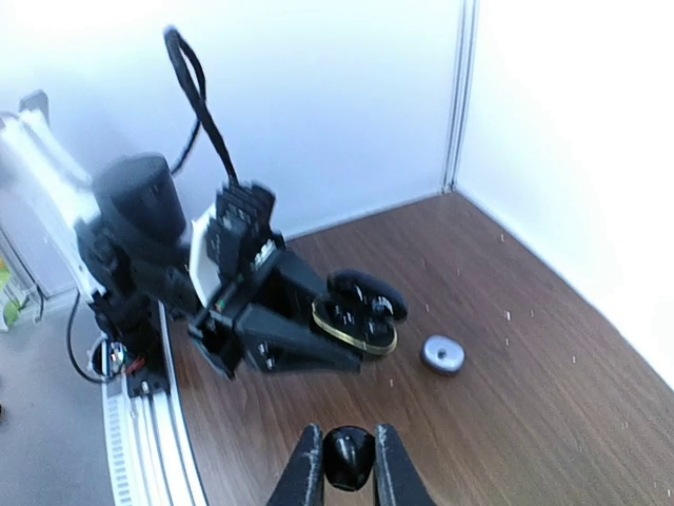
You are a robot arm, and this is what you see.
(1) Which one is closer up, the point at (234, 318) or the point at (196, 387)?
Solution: The point at (234, 318).
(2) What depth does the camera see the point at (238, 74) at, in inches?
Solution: 21.2 inches.
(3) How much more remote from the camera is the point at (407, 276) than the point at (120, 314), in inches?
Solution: 8.5 inches.
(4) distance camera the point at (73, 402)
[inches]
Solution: 16.4 inches.
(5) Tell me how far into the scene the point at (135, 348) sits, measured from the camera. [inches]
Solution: 18.3 inches.
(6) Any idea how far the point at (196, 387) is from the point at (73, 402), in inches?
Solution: 8.7 inches.
